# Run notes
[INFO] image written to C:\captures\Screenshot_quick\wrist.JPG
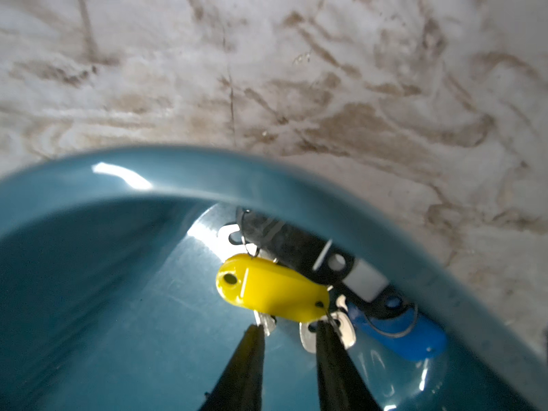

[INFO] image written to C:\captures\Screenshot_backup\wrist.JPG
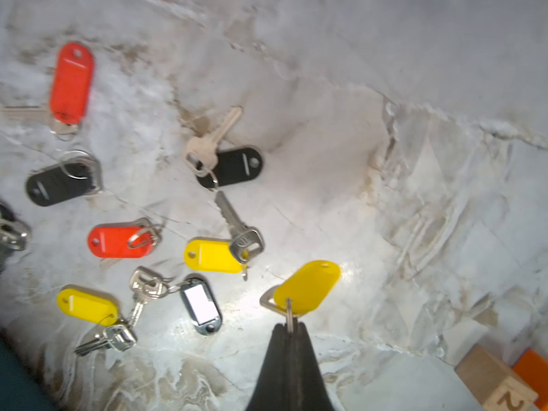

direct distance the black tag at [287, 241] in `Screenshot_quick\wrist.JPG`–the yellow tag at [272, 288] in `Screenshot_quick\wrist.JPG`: 21 millimetres
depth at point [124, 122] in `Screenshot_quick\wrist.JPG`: 93 millimetres
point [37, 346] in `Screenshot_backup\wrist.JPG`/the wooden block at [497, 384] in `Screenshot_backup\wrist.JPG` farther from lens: point [37, 346] in `Screenshot_backup\wrist.JPG`
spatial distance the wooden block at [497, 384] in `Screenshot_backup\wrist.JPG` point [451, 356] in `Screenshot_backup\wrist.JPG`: 31 millimetres
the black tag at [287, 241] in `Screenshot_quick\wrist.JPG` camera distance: 88 millimetres
